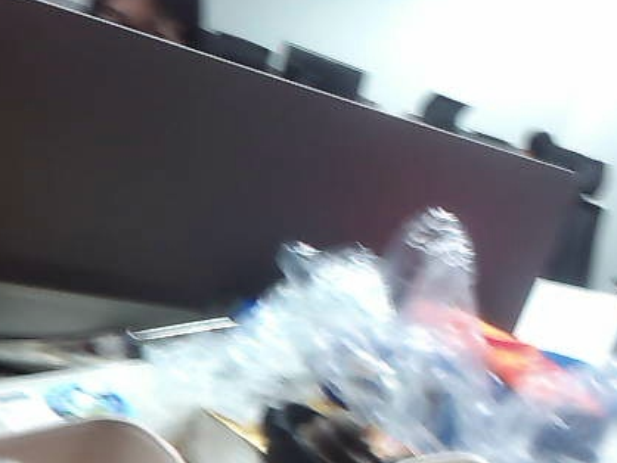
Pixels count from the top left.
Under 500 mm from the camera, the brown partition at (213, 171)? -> no
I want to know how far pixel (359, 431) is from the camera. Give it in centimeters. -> approx. 28 cm
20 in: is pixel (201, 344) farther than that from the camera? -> yes
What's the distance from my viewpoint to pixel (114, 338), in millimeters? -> approx. 704 mm
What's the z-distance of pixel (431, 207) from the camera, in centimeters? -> approx. 90 cm
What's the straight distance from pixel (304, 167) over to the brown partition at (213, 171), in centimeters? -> approx. 11 cm
